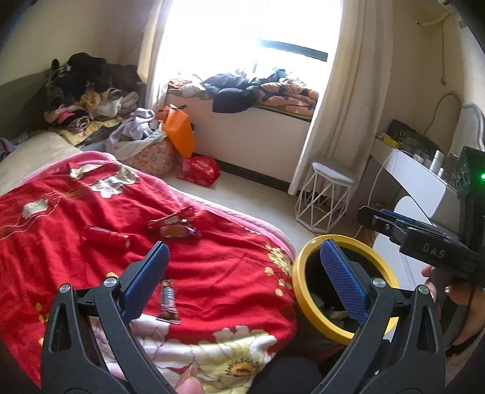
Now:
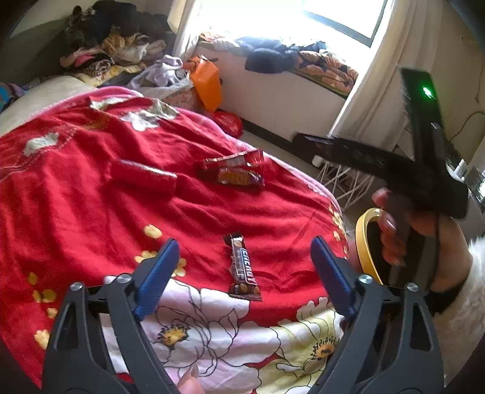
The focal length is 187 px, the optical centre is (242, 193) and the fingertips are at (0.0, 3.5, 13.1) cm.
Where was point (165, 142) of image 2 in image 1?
[124, 207]
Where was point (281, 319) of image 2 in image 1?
[201, 340]
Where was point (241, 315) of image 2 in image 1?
[164, 332]
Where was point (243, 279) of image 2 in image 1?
[165, 308]
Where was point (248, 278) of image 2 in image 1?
[170, 308]
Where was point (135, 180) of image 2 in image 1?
[101, 240]
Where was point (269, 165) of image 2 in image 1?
[205, 217]
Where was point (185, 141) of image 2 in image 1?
[138, 206]
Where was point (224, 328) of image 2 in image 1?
[154, 341]
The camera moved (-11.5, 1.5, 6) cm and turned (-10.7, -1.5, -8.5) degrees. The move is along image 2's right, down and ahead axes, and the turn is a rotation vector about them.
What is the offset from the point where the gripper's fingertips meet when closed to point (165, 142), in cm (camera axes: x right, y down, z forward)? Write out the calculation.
Match in image 1: (124, 207)
Lens distortion: too large to triangulate
Estimated depth ~ 29.4 cm
Right of the camera ~ -13.2 cm
Down from the camera ~ -8.7 cm
Offset = (right, down, depth) - fingertips = (-13.2, -8.7, 29.4) - (0.0, 3.5, 13.1) = (-13.2, -12.2, 16.3) cm
Between the fingers? no
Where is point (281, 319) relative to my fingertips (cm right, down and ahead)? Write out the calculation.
Match in image 1: (201, 340)
Lens distortion: too large to triangulate
Estimated depth ~ 15.7 cm
Right of the camera ~ 4.0 cm
Down from the camera ~ 13.0 cm
Offset = (right, down, depth) - fingertips = (4.0, 13.0, 15.7) - (0.0, 3.5, 13.1) = (4.0, 9.5, 2.6) cm
Between the fingers? no
